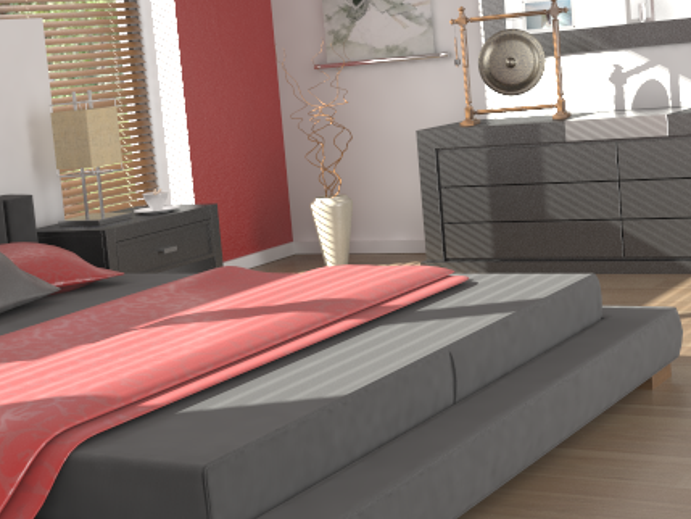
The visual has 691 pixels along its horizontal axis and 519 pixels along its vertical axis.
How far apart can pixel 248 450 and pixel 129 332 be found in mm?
945

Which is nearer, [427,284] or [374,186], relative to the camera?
[427,284]

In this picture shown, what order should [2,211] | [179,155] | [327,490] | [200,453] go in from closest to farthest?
[200,453] < [327,490] < [2,211] < [179,155]

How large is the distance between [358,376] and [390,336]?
393mm

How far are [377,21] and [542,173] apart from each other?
130cm

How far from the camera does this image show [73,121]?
514 cm

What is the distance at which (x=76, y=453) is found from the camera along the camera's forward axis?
245 cm

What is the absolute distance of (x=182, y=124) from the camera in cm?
632

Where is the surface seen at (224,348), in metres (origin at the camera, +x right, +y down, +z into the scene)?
(-0.26, 0.19, 3.02)

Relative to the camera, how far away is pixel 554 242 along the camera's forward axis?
5.82 m

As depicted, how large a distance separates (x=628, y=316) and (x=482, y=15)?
2805 mm

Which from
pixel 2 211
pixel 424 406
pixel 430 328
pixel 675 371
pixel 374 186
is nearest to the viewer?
pixel 424 406

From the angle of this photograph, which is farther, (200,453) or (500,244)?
(500,244)

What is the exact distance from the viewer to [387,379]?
2.85 metres

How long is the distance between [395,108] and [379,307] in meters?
3.29

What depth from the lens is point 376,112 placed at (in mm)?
6744

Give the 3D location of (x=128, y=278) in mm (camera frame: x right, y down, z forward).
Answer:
(-696, 60, 4536)

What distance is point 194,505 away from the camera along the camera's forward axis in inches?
91.2

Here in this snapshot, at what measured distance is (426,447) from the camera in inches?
109

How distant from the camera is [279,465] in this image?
2488 millimetres

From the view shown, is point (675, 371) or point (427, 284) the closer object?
point (427, 284)

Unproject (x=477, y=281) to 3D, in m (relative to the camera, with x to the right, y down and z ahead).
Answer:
(0.35, 0.06, 3.90)

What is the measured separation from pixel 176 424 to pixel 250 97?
4.31 m
